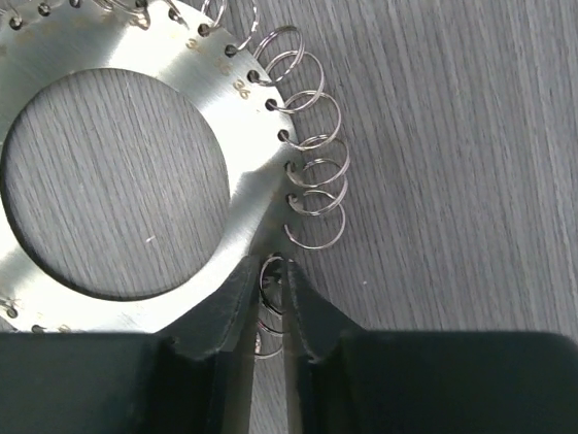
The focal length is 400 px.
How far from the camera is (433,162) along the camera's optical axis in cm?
15.2

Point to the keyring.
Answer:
[259, 170]

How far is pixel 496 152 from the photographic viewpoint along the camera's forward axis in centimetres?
15.2

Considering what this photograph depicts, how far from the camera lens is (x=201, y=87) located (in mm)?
143

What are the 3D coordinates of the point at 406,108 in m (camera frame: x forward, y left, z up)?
(0.148, -0.043, 0.039)

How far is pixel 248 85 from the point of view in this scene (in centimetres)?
14.3

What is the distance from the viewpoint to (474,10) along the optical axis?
0.470ft

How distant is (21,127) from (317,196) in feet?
0.369

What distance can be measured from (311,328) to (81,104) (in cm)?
11.9

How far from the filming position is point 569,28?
14.5 centimetres

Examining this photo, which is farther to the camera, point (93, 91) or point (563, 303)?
point (563, 303)

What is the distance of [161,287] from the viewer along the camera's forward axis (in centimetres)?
15.7

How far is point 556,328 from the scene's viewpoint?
16.5 centimetres

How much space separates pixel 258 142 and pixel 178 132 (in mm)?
29

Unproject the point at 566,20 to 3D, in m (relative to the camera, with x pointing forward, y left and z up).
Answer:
(0.145, -0.098, 0.069)

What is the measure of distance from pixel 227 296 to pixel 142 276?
2.66 inches
